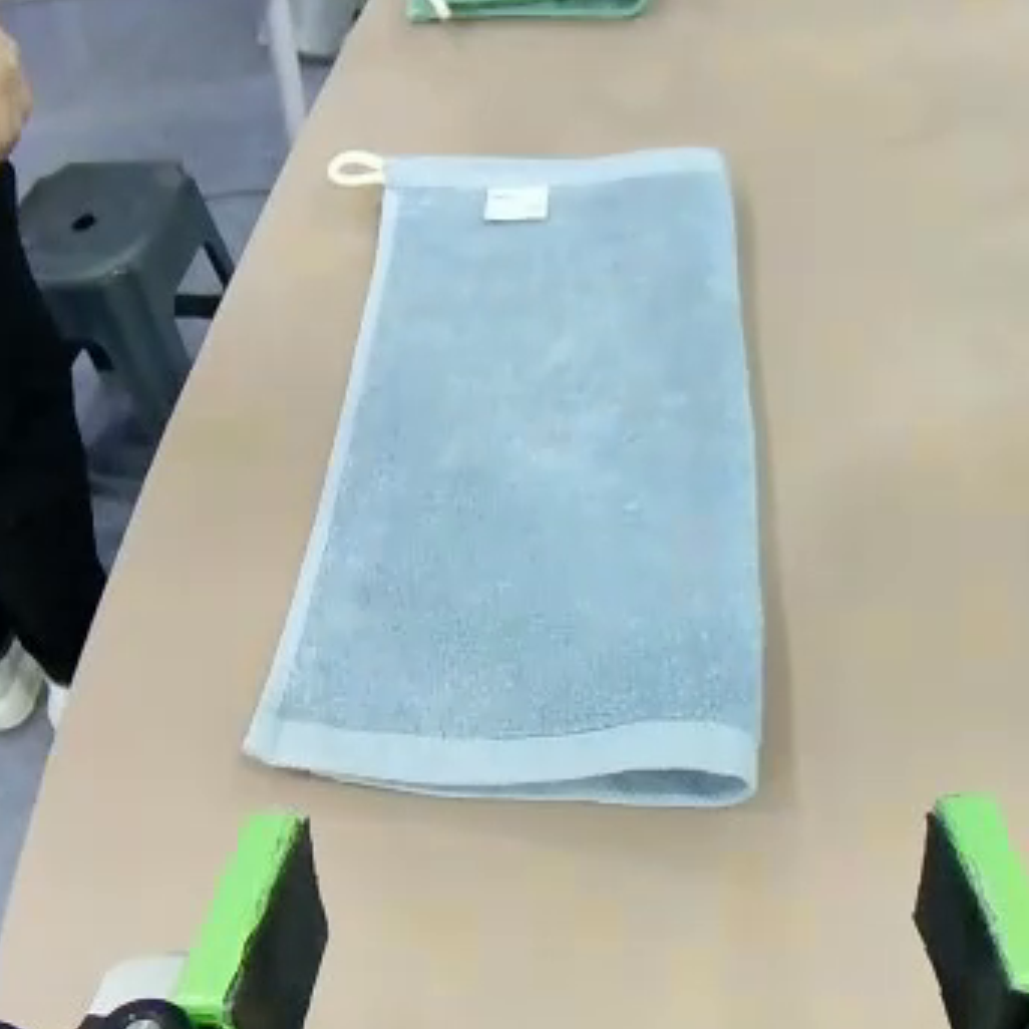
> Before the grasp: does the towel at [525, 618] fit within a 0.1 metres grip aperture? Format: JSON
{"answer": false}
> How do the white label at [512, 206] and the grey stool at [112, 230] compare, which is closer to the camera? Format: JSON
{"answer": "white label"}
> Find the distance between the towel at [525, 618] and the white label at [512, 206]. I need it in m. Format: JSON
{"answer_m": 0.252}
